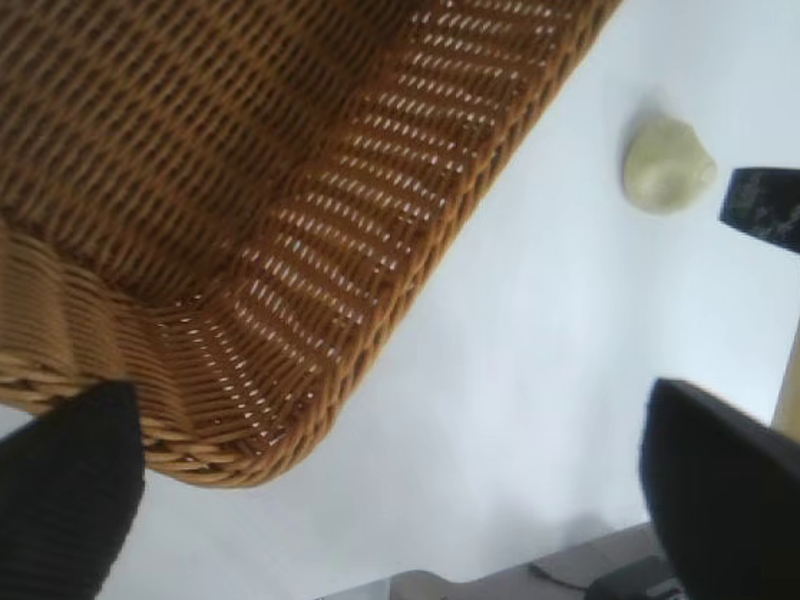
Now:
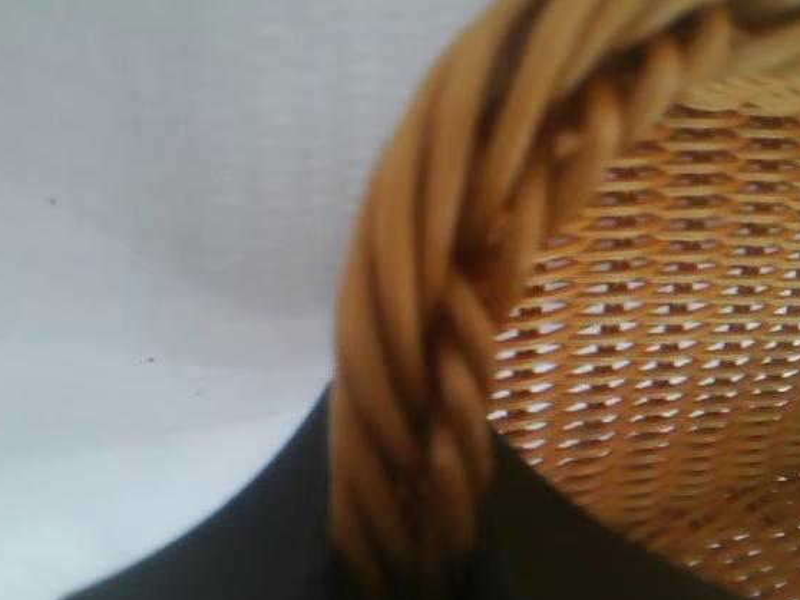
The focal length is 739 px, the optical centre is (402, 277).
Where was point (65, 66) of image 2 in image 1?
out of view
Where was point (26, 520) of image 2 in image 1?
out of view
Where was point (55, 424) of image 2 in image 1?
out of view
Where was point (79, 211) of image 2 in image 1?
out of view
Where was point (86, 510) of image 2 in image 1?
out of view
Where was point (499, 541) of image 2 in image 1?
on the gripper
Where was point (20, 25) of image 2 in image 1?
out of view
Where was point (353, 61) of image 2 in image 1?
out of view
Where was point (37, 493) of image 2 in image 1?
out of view
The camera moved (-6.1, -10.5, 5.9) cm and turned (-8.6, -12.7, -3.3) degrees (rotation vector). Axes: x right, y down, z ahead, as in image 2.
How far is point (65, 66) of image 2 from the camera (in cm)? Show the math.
In image 1: out of view, so can't triangulate
Depth by eye ≈ 17.4 cm
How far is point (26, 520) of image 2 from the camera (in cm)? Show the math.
In image 1: out of view, so can't triangulate
Depth by eye ≈ 21.3 cm
